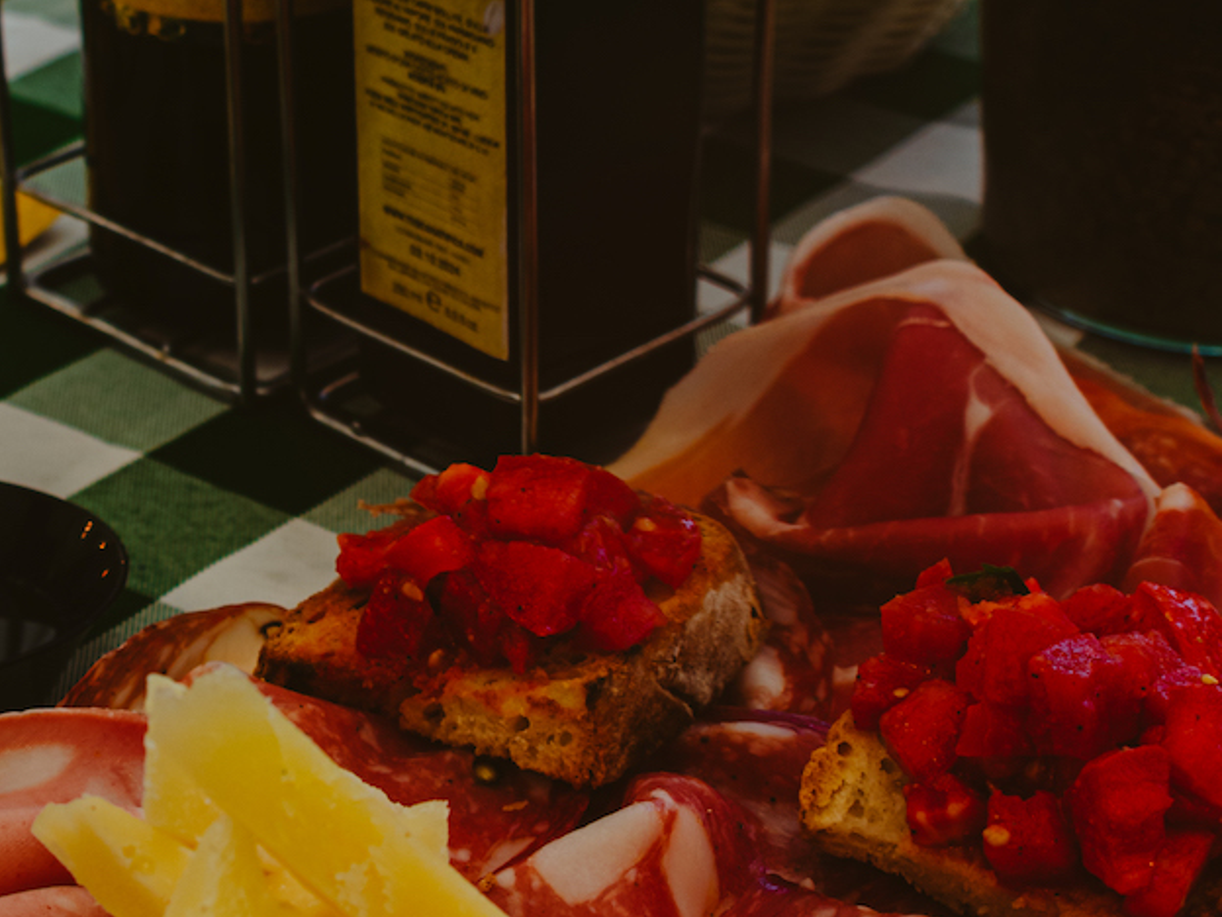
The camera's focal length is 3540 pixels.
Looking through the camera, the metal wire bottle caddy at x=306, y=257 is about 60 centimeters away.
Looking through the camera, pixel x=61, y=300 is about 63 centimeters away.
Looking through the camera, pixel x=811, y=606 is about 51 centimeters away.
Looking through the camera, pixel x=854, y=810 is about 45 centimeters away.
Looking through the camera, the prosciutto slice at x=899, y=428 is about 52 centimeters away.
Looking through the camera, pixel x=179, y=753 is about 42 centimeters away.
